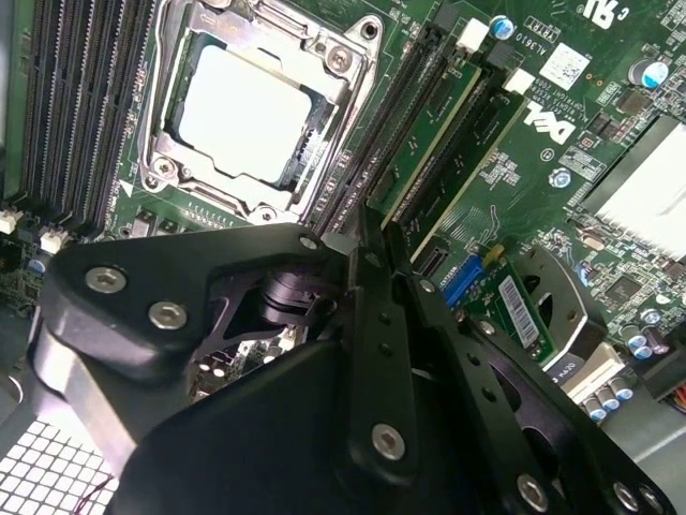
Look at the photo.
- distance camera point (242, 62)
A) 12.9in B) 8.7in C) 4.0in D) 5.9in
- D
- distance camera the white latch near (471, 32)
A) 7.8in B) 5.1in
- B
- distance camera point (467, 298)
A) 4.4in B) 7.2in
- B
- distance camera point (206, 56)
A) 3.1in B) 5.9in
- B
